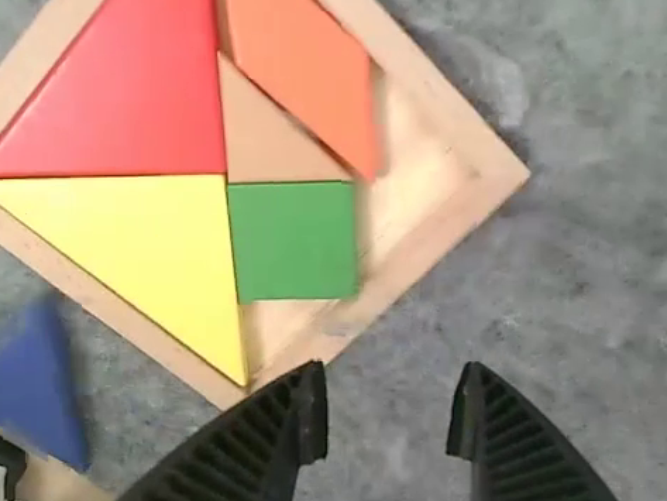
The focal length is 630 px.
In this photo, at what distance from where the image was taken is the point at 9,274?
204 millimetres

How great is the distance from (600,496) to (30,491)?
0.22 m

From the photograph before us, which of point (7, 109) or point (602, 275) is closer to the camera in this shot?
point (7, 109)

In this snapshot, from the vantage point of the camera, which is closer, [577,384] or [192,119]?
[192,119]

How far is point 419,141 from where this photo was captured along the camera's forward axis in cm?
18.6

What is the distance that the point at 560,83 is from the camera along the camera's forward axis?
181mm

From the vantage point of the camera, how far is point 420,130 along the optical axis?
0.607 feet

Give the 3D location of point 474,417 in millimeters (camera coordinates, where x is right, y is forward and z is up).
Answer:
(25, 109, -29)

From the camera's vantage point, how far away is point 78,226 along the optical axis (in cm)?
18.7

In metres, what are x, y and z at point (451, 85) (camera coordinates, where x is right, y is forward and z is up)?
(0.032, 0.174, 0.045)

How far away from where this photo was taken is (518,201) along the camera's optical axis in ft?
0.63

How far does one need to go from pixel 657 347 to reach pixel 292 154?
138 millimetres

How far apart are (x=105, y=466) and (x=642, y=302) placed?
0.629 ft

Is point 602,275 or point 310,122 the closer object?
point 310,122

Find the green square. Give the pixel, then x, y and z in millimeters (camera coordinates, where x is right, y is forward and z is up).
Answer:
[291,240], at (-12, 186, 3)

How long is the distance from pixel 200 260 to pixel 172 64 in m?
0.05

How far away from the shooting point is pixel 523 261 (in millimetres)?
199

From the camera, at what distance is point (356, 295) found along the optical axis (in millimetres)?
195
